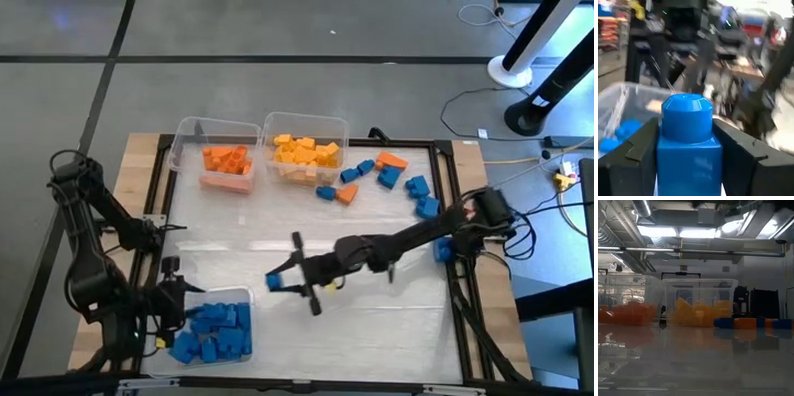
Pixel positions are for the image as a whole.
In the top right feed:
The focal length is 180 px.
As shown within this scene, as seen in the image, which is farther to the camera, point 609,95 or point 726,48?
point 609,95

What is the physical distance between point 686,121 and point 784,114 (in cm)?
338.9

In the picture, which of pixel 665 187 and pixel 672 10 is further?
pixel 672 10

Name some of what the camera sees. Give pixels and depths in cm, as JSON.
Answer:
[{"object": "blue block", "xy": [686, 117], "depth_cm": 8.2}]

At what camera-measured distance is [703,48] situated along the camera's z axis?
0.861 feet

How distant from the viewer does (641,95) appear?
42.3 centimetres

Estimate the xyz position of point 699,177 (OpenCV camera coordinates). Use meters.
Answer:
(0.001, 0.038, 0.085)

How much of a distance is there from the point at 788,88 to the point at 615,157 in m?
5.061

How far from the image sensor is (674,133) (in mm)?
84

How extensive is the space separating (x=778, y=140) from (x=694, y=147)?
2.537 metres

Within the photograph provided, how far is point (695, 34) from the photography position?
27.3 cm

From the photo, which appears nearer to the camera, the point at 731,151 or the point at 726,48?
the point at 731,151

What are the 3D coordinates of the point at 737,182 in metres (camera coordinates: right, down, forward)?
(0.016, 0.035, 0.076)

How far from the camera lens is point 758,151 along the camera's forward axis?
6.9cm

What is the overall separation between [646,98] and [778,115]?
9.813ft

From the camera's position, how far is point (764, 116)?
1.530 feet

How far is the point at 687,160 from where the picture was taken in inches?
3.24

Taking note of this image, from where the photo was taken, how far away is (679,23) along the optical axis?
0.888 ft
